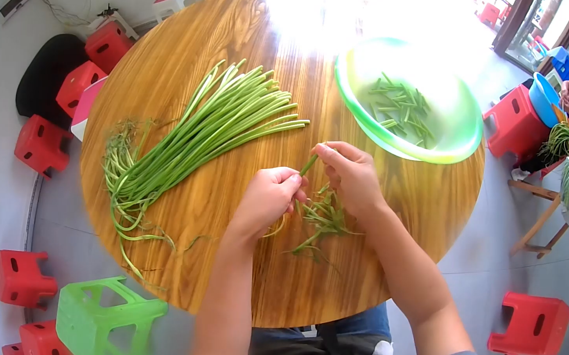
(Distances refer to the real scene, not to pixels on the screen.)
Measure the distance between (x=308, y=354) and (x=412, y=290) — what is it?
0.28 m

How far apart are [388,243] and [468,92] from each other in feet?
1.17

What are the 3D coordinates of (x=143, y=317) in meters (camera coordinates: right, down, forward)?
(-0.586, 0.570, 0.741)

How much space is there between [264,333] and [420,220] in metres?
0.41

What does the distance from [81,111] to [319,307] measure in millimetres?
1318

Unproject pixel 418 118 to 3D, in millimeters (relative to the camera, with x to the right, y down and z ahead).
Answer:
(277, -127, 433)

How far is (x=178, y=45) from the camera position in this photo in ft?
1.89

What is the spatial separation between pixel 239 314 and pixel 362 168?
0.25 metres

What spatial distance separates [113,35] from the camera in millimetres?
1239

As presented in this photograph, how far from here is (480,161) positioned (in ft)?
1.31

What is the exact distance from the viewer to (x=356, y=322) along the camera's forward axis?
0.46 meters

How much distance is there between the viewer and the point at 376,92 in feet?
1.51

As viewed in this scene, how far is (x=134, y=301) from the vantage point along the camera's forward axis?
0.74 m

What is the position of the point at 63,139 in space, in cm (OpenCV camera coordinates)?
(-156.2, -33.2, 115.0)

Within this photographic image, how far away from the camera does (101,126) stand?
0.48 metres

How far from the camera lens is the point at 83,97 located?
2.905 feet

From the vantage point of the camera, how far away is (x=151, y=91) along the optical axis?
50.7 cm

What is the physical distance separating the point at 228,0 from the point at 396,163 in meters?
0.77
